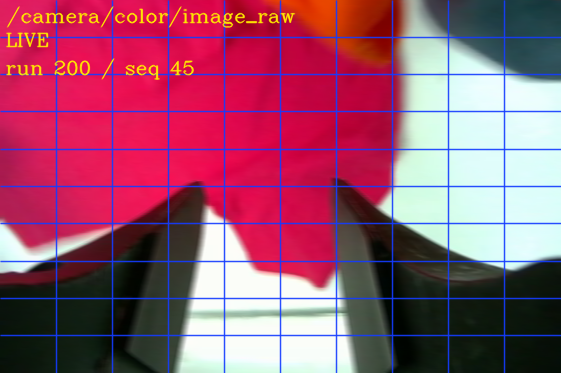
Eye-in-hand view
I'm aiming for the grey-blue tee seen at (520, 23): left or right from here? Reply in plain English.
The side of the gripper that the grey-blue tee seen at (520, 23) is on is the right.
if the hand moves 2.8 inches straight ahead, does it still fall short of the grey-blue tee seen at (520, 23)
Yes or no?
yes
